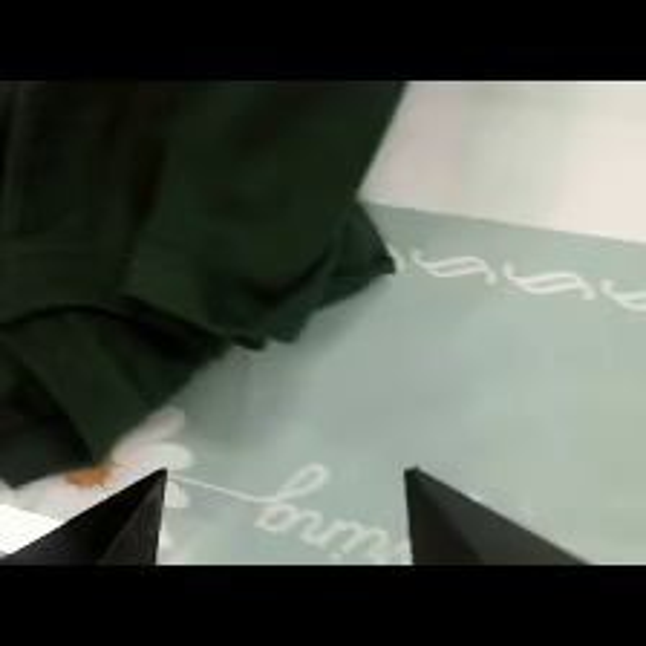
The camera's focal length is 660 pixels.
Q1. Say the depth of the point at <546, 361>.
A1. 253 mm

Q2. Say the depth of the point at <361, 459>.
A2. 281 mm

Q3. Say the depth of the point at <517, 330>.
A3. 254 mm

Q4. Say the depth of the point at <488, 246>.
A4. 251 mm

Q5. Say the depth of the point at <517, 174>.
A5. 243 mm

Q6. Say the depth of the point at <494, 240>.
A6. 250 mm

